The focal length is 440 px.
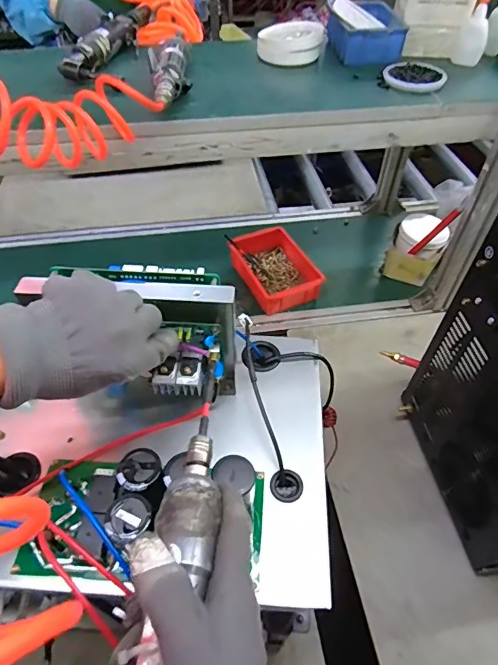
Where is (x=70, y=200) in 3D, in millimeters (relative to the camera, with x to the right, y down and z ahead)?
(-463, -341, 1149)

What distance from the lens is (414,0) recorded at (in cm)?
67.4

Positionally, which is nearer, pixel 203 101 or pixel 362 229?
pixel 203 101

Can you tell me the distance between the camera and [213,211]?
116.8 centimetres

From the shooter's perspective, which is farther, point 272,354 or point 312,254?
point 312,254

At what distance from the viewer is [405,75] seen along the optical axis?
2.141 ft

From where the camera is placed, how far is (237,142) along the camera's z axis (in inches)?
24.27

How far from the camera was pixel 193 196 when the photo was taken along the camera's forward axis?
1192 millimetres

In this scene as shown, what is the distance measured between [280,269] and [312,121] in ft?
1.279

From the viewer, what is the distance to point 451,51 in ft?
2.312

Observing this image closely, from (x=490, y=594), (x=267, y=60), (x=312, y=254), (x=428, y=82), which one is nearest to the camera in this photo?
(x=490, y=594)

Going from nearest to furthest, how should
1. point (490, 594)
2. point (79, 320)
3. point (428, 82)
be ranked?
point (79, 320) < point (490, 594) < point (428, 82)

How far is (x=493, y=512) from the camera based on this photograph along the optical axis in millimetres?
539

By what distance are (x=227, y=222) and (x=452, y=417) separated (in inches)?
27.32

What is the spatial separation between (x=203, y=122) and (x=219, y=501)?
1.593 feet

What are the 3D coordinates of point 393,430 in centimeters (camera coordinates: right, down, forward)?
(23.6, 16.0, 72.5)

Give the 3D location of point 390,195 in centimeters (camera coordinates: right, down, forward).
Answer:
(34.4, -33.3, 108.4)

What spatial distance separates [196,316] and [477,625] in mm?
538

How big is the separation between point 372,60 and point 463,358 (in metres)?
0.480

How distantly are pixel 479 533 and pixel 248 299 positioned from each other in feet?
1.884

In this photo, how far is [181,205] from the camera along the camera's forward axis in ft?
3.858

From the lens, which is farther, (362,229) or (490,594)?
(362,229)

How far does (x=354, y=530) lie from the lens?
62.1 cm
